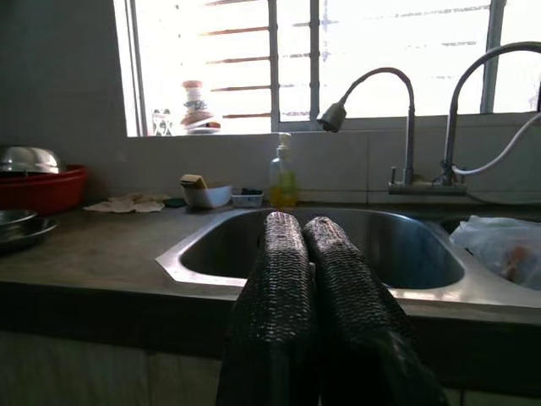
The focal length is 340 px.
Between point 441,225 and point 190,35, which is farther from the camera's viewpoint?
point 190,35

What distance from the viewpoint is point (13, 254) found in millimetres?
582

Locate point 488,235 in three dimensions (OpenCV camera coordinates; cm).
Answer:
(33.1, 5.6, 51.9)

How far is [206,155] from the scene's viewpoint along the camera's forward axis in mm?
978

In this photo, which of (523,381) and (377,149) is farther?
(377,149)

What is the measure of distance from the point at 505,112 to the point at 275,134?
0.596m

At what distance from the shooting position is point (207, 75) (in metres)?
1.076

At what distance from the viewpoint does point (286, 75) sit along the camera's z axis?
3.225 feet

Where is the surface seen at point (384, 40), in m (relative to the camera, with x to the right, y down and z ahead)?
(0.308, -0.427, 0.924)

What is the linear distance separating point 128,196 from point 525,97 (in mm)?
1106

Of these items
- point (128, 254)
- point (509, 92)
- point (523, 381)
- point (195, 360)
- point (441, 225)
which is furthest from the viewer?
point (509, 92)

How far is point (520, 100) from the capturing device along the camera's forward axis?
0.873m

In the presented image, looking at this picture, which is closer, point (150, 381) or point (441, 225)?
point (150, 381)

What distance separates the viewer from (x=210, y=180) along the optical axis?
989mm

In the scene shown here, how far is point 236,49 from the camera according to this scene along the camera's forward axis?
1.038 metres

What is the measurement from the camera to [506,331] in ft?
1.118

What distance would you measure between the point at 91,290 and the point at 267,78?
791 mm

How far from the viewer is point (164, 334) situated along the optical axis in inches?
16.71

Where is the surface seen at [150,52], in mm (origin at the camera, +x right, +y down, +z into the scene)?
(-375, -455, 1072)

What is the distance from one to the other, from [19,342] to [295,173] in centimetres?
67.4

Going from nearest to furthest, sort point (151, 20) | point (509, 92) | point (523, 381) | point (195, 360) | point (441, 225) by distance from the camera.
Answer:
point (523, 381), point (195, 360), point (441, 225), point (509, 92), point (151, 20)

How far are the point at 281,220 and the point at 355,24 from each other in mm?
991

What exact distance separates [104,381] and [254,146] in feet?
2.081
